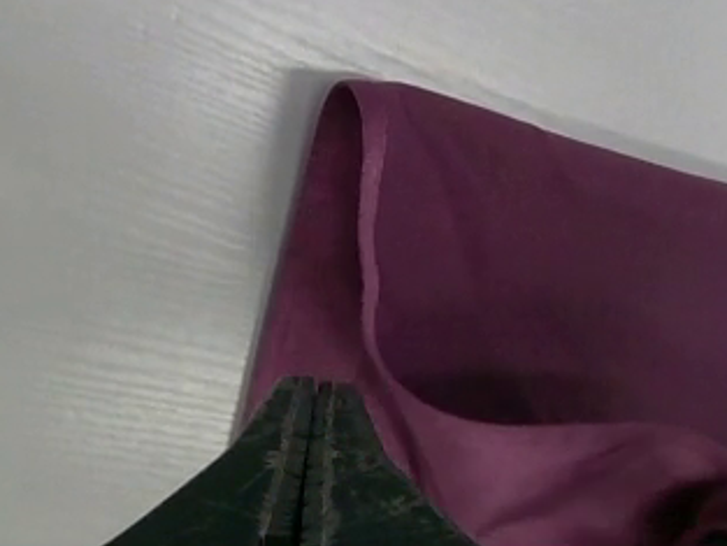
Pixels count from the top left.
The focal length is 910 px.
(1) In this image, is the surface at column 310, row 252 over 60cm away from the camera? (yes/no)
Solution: no
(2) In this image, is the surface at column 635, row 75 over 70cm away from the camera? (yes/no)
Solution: no
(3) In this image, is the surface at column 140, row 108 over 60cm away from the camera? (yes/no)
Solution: no
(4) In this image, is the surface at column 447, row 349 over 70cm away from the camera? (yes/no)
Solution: no
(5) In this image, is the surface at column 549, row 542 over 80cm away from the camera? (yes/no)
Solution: no
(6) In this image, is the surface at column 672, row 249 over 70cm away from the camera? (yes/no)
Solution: no
